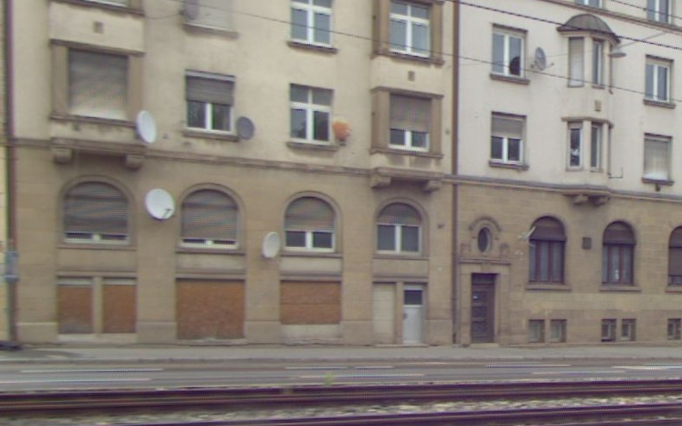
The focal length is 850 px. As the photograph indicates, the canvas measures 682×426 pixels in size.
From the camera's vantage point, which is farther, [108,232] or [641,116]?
[108,232]

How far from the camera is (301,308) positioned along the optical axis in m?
29.3

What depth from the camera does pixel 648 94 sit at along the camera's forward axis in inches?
185

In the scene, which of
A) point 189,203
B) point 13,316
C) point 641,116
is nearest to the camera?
point 641,116

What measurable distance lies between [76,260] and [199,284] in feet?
11.9

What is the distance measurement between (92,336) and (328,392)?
15.5 metres

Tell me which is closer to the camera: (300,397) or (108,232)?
(300,397)

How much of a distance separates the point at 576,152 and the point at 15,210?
778 inches

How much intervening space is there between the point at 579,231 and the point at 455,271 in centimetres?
590

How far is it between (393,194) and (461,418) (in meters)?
20.1

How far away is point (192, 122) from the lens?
1122 inches

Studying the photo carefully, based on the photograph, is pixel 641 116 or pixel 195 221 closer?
pixel 641 116

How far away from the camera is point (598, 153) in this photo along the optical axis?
33225mm

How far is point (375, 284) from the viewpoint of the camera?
30.3 meters

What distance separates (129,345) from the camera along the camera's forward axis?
25.4m

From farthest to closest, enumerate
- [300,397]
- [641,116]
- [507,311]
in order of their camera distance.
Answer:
[507,311] > [300,397] > [641,116]

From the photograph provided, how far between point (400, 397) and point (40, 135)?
56.6 feet

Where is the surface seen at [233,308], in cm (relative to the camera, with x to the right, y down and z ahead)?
(-339, 303, 2851)

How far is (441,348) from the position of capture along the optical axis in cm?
2749

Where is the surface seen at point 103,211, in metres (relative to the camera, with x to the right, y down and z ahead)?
(-6.97, 0.04, 27.36)

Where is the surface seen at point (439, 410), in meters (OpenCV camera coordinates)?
(1.28, 2.45, 10.84)

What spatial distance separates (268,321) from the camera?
28.5 m

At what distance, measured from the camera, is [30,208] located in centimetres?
2642
